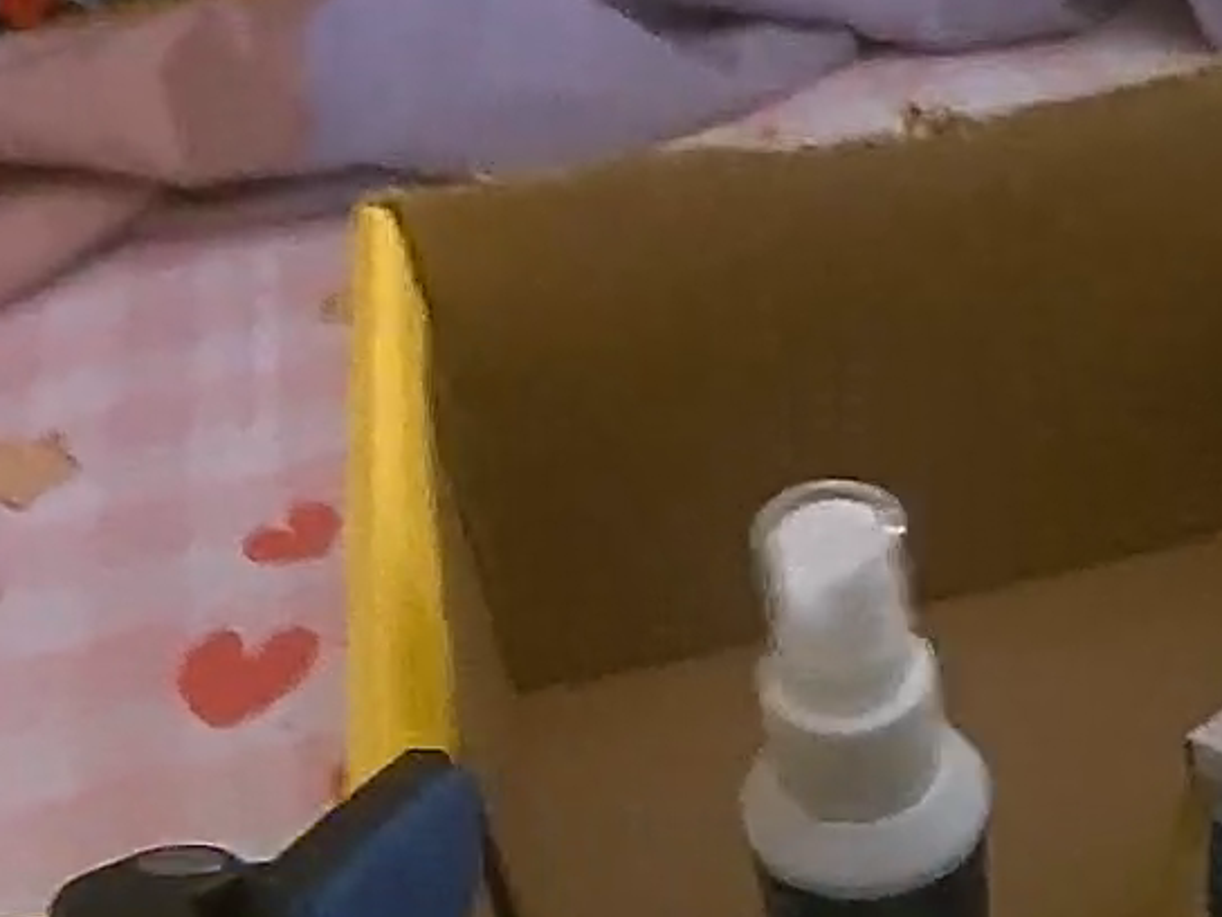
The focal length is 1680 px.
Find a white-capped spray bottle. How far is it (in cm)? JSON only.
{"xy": [872, 794], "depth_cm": 20.9}
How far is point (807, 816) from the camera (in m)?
0.213
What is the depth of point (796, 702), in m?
0.205
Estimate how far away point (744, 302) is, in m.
0.310
